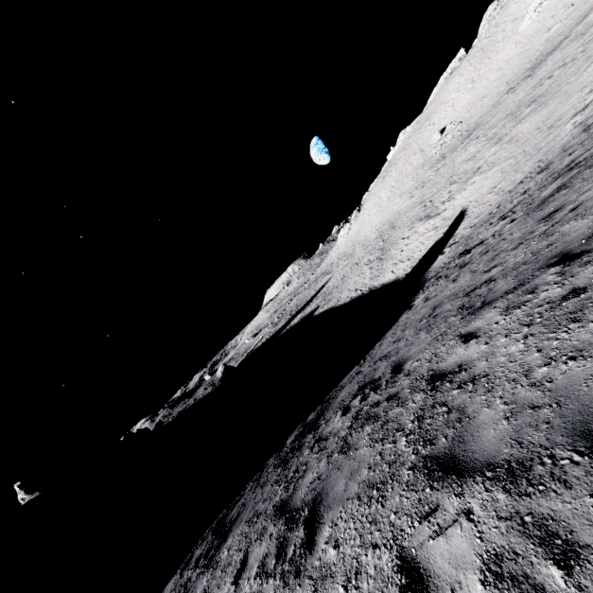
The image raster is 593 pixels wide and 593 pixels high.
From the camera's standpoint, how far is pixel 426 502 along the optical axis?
310 cm

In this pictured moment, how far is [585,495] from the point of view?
2.03 metres

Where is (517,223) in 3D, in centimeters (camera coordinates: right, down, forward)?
(784, -257, 1065)

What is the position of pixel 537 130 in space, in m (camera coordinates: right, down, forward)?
(19.07, -13.12, 23.77)

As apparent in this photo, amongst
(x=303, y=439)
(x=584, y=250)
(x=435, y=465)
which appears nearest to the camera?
(x=435, y=465)

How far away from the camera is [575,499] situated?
205cm

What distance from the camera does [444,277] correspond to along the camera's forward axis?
52.5 ft

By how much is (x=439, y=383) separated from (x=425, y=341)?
277cm

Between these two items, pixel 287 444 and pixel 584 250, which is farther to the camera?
pixel 287 444

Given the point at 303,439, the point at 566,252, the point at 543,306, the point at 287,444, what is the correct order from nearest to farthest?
the point at 543,306, the point at 566,252, the point at 303,439, the point at 287,444

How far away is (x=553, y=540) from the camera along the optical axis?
199 cm

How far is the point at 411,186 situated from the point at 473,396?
6279cm

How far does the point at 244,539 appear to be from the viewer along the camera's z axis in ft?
20.6

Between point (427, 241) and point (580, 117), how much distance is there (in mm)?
16890

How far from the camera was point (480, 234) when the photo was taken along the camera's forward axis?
17238 millimetres

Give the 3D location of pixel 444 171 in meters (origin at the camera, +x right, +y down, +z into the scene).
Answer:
(21.80, -18.23, 44.08)

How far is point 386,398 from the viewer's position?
21.5ft

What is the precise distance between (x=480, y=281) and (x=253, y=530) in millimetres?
8346

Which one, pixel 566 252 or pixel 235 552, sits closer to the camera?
pixel 566 252

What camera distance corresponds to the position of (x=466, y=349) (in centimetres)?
527

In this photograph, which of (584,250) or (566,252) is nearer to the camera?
(584,250)

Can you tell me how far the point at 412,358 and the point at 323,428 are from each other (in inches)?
132

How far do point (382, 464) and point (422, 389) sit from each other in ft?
5.57
